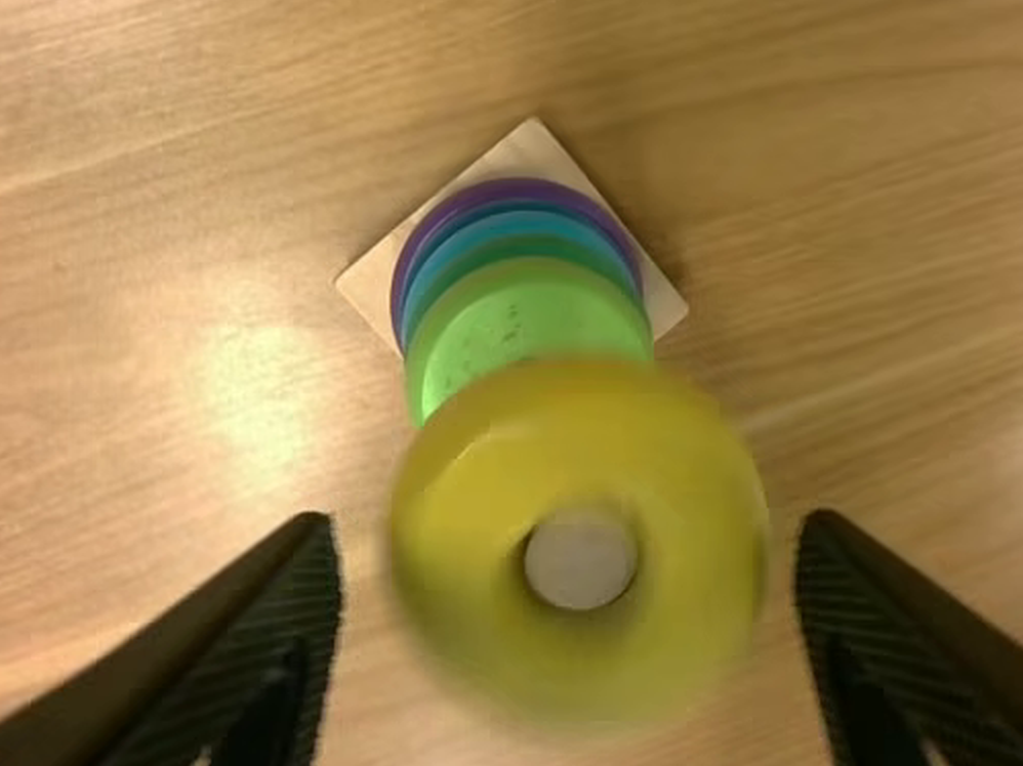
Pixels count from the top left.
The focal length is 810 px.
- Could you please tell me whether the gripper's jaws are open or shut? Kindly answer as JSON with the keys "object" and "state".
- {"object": "gripper jaws", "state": "open"}
- How much jaw opening does the peg near (581, 558) require? Reply in plain English.
- The peg near (581, 558) is roughly 1.4cm across.
- What's the depth of the peg near (581, 558) in this frame? Reply in plain English.
- Judging by eye, the peg near (581, 558) is 10.0cm from the camera.
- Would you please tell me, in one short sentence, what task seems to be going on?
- The gripper seems to be stacking rings on a post or taking them off.
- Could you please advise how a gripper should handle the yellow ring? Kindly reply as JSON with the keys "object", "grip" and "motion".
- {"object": "yellow ring", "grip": "close the jaws gently on opposite outer sides", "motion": "move straight along the post, without tilting"}
